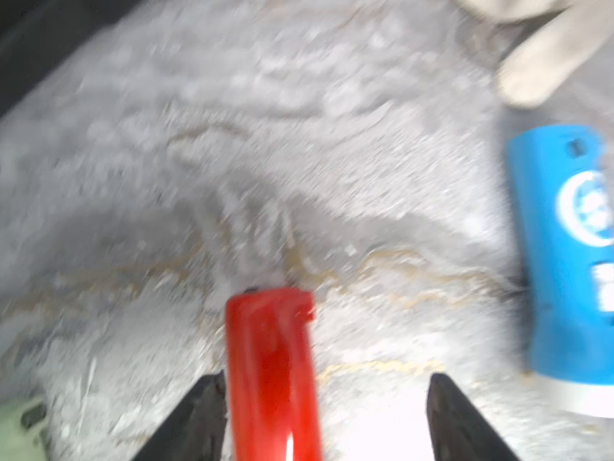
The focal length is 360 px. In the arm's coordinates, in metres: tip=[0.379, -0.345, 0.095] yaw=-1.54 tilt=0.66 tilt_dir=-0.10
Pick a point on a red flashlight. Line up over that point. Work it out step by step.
Red flashlight: at (270, 390)
Going straight down, the gripper lands at: (314, 349)
Offset right in the image ≈ -0.017 m
Offset up in the image ≈ -0.012 m
Image right, in the arm's axes = (cos(yaw), sin(yaw)) = (cos(-1.54), sin(-1.54)) = (0.031, -1.000)
Image up, in the arm's axes = (-sin(yaw), cos(yaw)) = (1.000, 0.031)
Move = offset right × image right + offset up × image up = -0.017 × (0.031, -1.000) + (-0.012) × (1.000, 0.031) = (-0.013, 0.017) m
Goal = tip + move = (0.379, -0.345) + (-0.013, 0.017) = (0.366, -0.328) m
Distance to move = √((-0.013)² + 0.017²) = 0.021 m
Lined up to begin with (within 0.02 m)? 0.021 ≥ 0.02, so no
